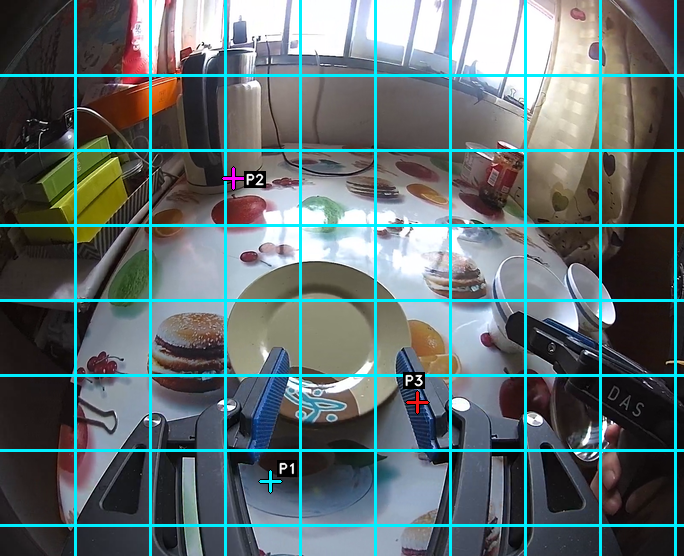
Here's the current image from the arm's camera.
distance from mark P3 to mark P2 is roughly 16.2 inches
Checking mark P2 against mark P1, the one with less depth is mark P1.
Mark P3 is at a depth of 3.3 inches.
